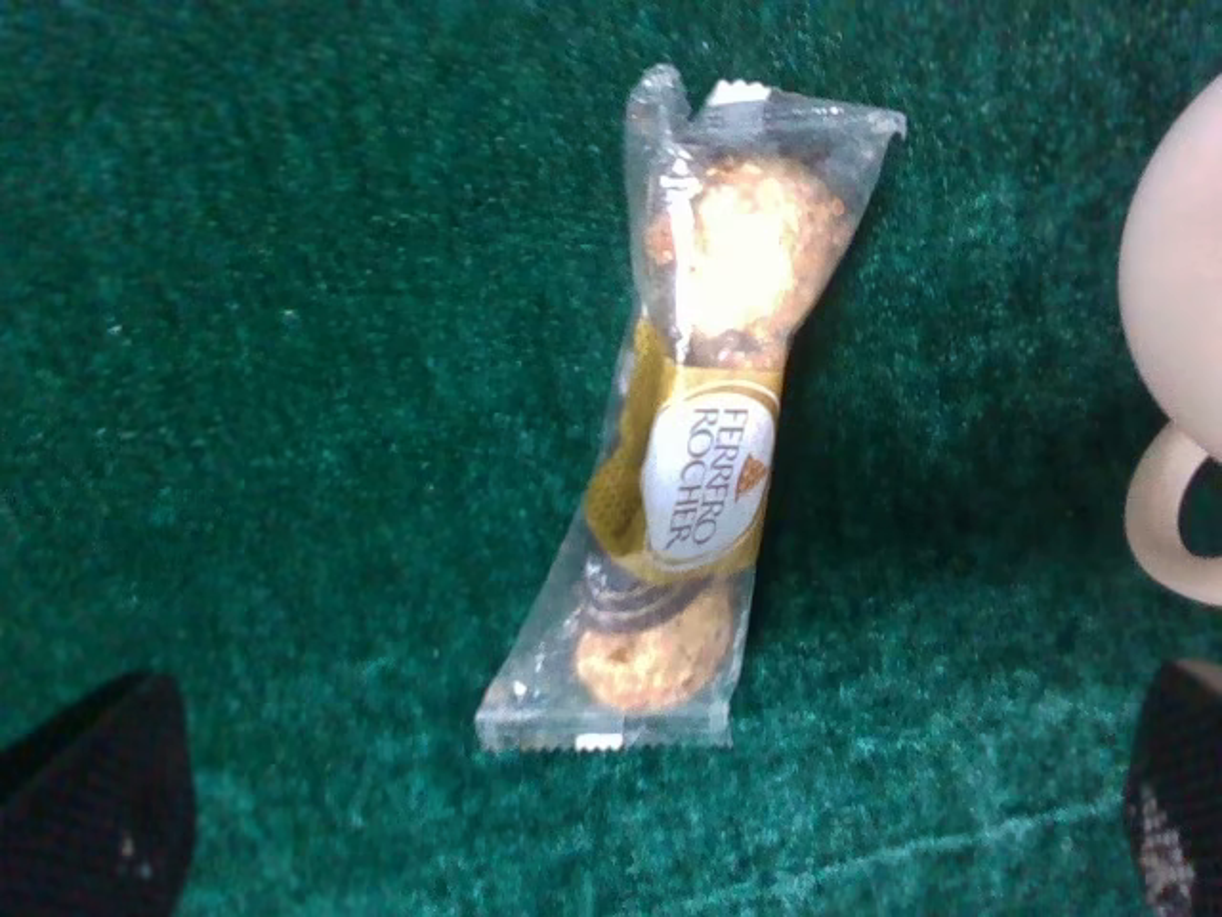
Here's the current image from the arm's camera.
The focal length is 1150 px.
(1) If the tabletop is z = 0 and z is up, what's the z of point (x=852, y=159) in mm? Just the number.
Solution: 23
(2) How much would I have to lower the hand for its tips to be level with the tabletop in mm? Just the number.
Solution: 127
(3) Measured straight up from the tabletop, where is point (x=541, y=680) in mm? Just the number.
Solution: 28
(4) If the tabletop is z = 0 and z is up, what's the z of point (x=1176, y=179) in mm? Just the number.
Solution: 33
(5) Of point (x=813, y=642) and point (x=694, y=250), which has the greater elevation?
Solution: point (x=694, y=250)
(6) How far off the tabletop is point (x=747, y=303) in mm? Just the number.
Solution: 36
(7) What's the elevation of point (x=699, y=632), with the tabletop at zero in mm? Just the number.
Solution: 29
